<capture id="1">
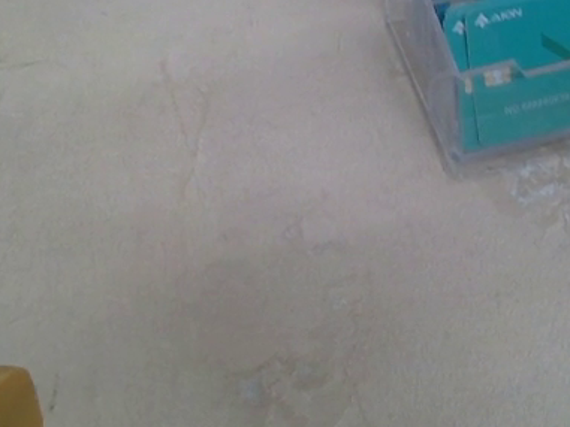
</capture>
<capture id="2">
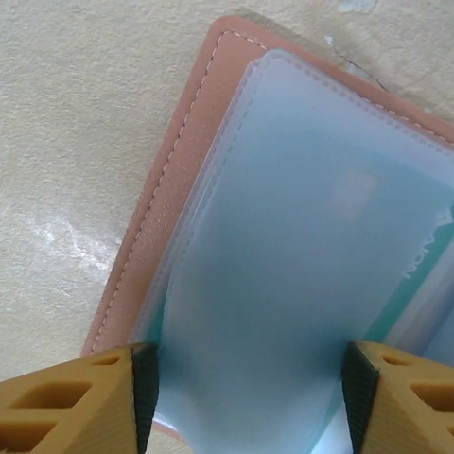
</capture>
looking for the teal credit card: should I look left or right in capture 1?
right
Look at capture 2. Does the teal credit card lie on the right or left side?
right
